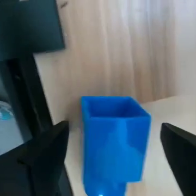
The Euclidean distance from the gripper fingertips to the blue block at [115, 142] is 3 cm.
